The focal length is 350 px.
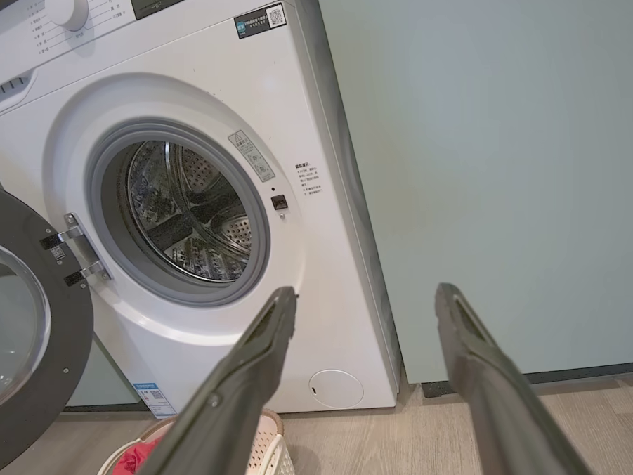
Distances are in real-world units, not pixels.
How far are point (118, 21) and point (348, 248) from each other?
45.1 centimetres

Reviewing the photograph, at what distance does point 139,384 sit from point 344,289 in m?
0.564

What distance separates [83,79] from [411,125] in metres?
0.483

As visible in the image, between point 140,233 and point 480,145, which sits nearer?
point 480,145

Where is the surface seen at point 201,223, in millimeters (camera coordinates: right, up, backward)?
(-286, 33, -920)

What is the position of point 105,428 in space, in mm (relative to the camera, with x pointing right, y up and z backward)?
(-556, -507, -966)

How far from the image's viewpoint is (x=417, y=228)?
1.691ft

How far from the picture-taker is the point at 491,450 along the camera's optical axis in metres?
0.062

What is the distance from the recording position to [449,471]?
0.556m

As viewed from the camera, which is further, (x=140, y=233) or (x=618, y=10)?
(x=140, y=233)

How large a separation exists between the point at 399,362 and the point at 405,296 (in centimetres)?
22.8

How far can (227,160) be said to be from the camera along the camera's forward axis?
55.2 centimetres

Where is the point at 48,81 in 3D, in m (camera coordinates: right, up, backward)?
(-0.402, 0.235, -0.560)

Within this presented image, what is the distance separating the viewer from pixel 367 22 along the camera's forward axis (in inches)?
16.55

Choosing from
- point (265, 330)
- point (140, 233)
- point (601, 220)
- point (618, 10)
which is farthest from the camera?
point (140, 233)

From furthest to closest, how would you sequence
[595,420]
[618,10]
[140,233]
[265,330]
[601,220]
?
1. [140,233]
2. [595,420]
3. [601,220]
4. [618,10]
5. [265,330]

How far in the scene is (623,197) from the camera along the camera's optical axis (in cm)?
43.0

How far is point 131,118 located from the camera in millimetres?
565

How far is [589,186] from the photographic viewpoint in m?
0.435

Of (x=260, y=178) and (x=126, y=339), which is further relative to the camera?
(x=126, y=339)

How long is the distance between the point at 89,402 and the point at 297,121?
35.26 inches

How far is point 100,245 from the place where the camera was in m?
0.690

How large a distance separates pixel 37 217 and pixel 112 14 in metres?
0.358
